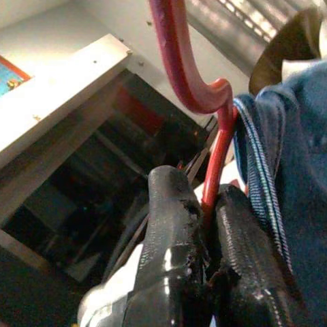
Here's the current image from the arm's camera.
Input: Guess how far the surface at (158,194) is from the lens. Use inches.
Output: 3.2 inches
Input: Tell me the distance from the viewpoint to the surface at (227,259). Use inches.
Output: 2.4 inches
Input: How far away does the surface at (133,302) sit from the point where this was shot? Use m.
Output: 0.062 metres
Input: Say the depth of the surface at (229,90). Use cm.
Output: 8.9 centimetres
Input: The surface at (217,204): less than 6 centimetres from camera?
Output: No
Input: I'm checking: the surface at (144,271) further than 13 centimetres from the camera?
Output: No
